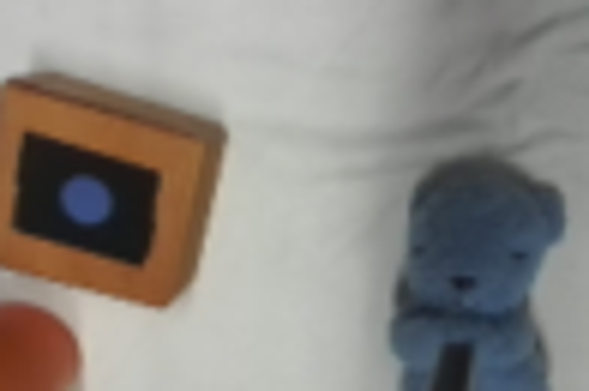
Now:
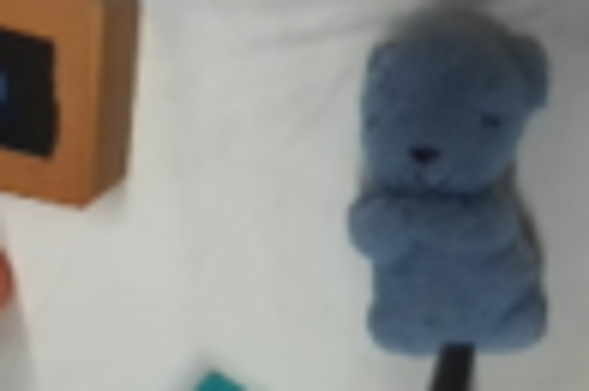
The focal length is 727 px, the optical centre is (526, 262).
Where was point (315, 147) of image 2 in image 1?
[360, 263]
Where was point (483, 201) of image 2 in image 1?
[508, 322]
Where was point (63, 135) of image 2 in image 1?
[155, 248]
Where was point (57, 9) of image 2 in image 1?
[167, 147]
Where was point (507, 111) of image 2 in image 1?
[532, 247]
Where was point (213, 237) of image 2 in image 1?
[262, 334]
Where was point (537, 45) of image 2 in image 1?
[557, 190]
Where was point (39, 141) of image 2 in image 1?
[134, 252]
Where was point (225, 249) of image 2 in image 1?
[271, 345]
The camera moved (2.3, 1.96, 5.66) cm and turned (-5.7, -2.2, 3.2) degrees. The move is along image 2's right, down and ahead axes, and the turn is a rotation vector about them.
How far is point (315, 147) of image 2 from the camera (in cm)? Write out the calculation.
Match in image 1: (360, 263)
Lens distortion: small
Corrected for the turn = (360, 263) rotated by (5.7, 2.2, -3.2) degrees = (387, 199)
Disparity in x = 387 - 315 = 72 px
Pixels from centre = 387 - 526 = -139 px
Depth = (focal length · move right - pixels from centre · move ahead) / disparity = (727 · 2.3 - (-139) · 5.66) / 72 = (1672.1 - (-786.74)) / 72 = 2458.84 / 72 = 34.2 cm
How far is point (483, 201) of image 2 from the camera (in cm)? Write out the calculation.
Match in image 1: (508, 322)
Lens distortion: small
Corrected for the turn = (508, 322) rotated by (5.7, 2.2, -3.2) degrees = (537, 250)
Disparity in x = 537 - 483 = 54 px
Pixels from centre = 537 - 526 = 11 px
Depth = (focal length · move right - pixels from centre · move ahead) / disparity = (727 · 2.3 - 11 · 5.66) / 54 = (1672.1 - 62.26) / 54 = 1609.84 / 54 = 29.8 cm
